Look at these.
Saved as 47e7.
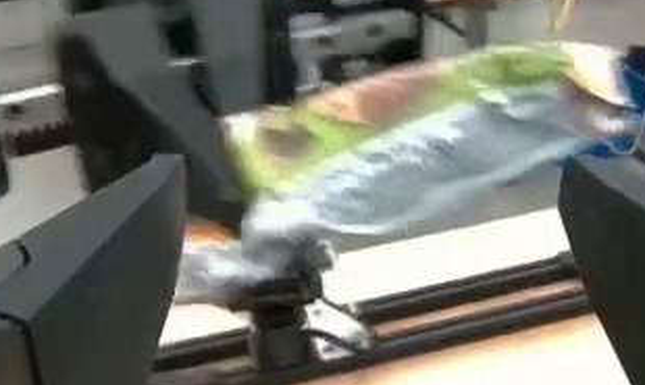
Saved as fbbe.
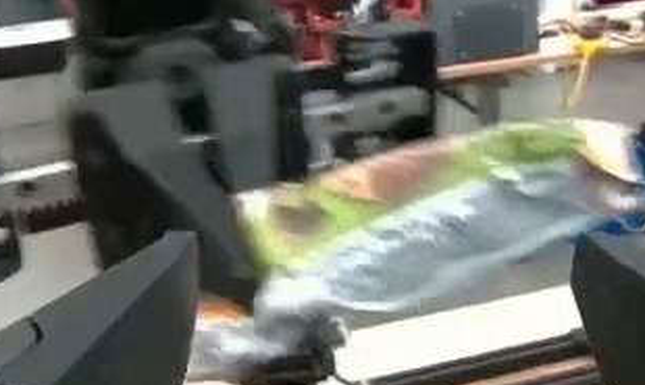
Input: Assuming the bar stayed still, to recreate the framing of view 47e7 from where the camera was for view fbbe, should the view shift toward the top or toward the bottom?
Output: toward the bottom
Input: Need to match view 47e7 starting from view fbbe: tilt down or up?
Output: down
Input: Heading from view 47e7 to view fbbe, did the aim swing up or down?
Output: up
